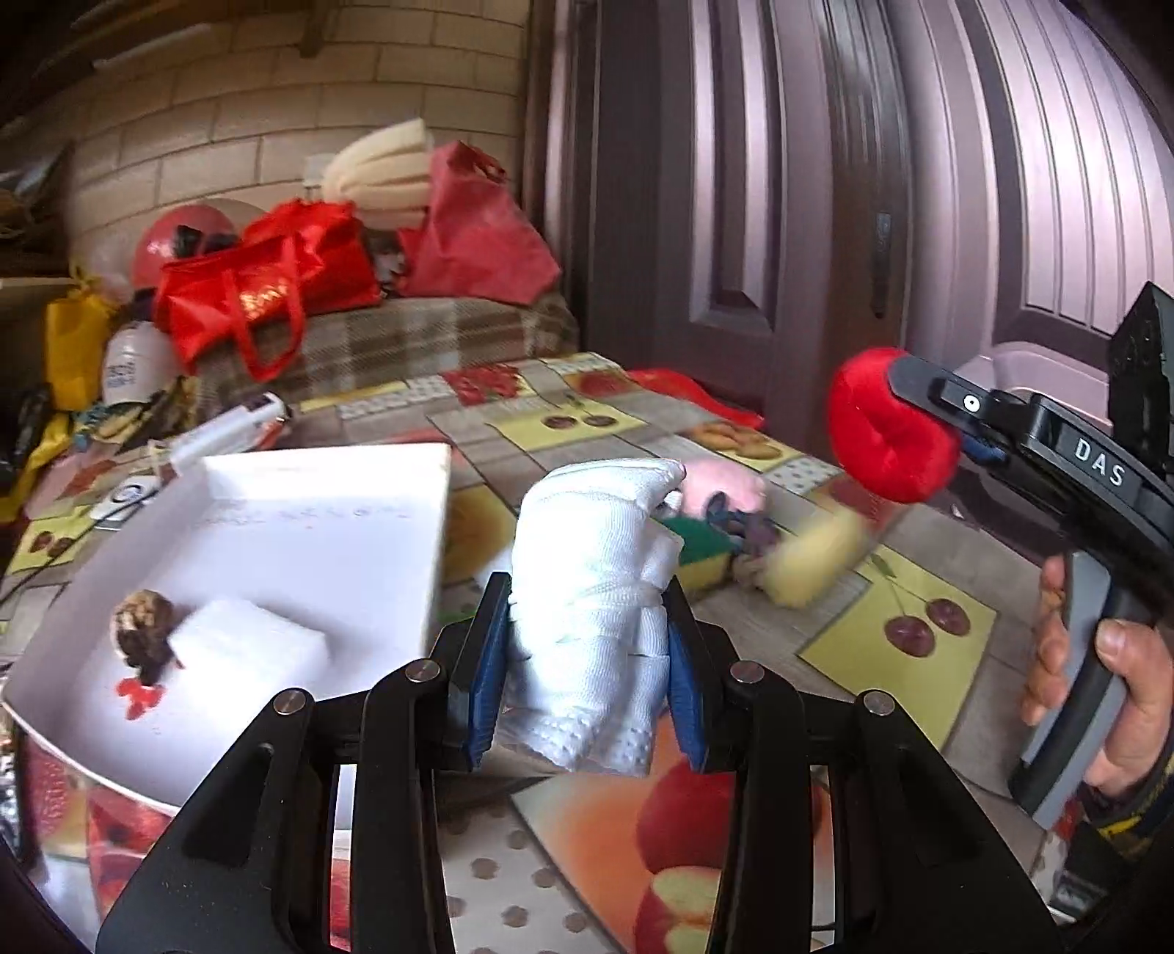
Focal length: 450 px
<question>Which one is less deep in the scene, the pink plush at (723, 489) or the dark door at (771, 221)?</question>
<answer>pink plush</answer>
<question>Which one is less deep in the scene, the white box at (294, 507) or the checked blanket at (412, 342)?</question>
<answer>white box</answer>
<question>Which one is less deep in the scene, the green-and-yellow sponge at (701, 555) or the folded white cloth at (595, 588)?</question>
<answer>folded white cloth</answer>
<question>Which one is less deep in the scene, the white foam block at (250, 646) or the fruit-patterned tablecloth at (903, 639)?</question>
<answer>white foam block</answer>
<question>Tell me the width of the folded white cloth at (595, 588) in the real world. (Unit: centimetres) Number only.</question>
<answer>3.4</answer>
